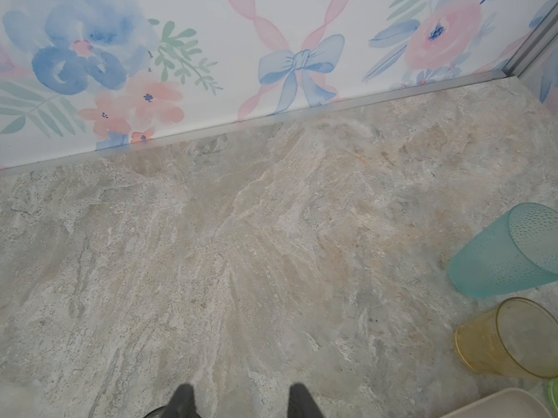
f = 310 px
- What's the along-axis gap between the gripper tips and the short amber tumbler located at (512, 345)? In metres, please. Roughly is fine.
= 0.17
- Need to know: does aligning with the short amber tumbler located at (512, 345) require a leftward move of the jaws? Return a boolean.
= False
